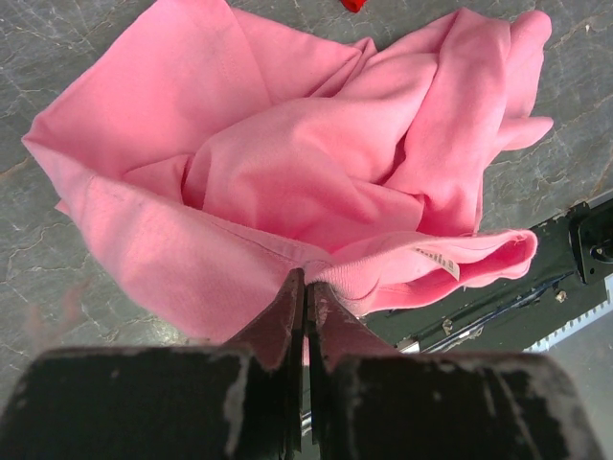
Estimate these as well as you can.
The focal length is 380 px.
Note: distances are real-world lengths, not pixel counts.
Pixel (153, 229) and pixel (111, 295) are 0.106 m apart.
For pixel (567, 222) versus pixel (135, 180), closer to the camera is pixel (135, 180).
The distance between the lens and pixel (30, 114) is 0.210 m.
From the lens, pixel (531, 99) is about 0.283 m away.
